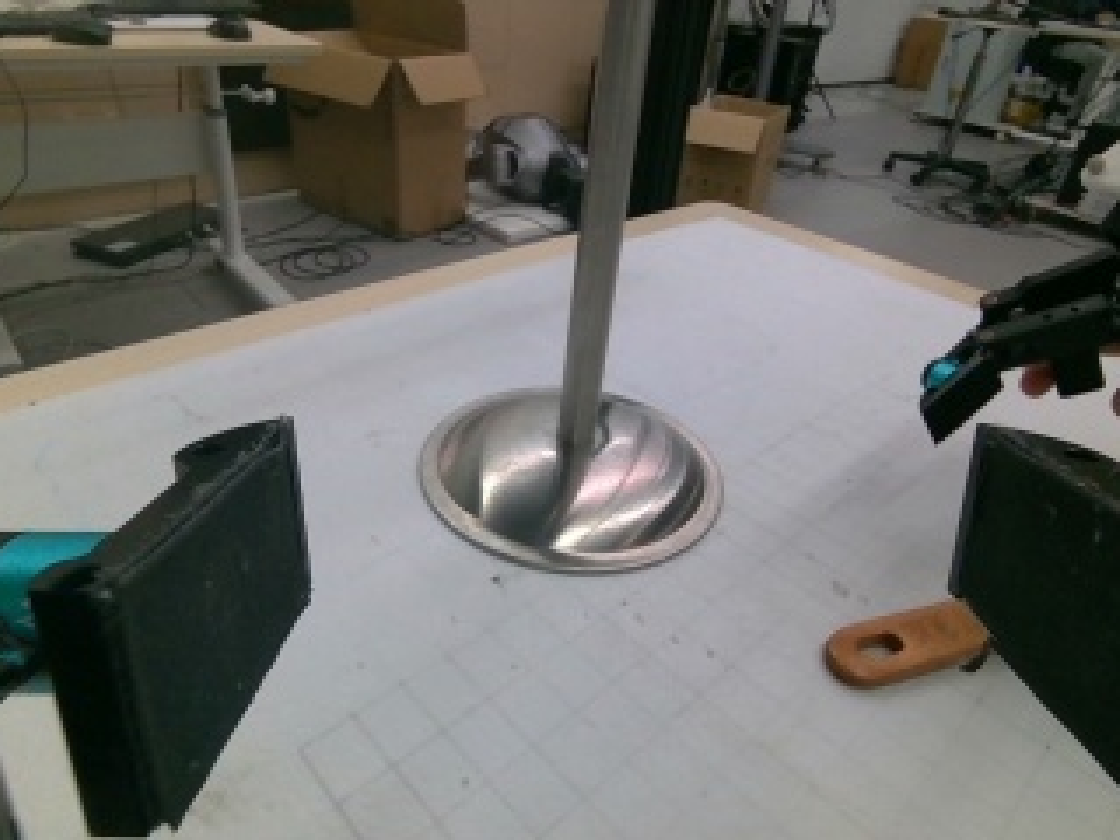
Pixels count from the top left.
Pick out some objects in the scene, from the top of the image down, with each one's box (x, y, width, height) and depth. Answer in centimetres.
1. cardboard box: [266, 0, 217, 234], 224.7 cm
2. metal pole: [556, 0, 98, 472], 27.9 cm
3. metal pole: [752, 0, 36, 102], 343.3 cm
4. cardboard box: [892, 14, 56, 77], 458.1 cm
5. office chair: [882, 24, 119, 168], 345.0 cm
6. cardboard box: [676, 94, 115, 116], 265.1 cm
7. shiny metal bowl: [420, 392, 301, 182], 36.4 cm
8. brown wooden handle: [826, 598, 164, 88], 29.0 cm

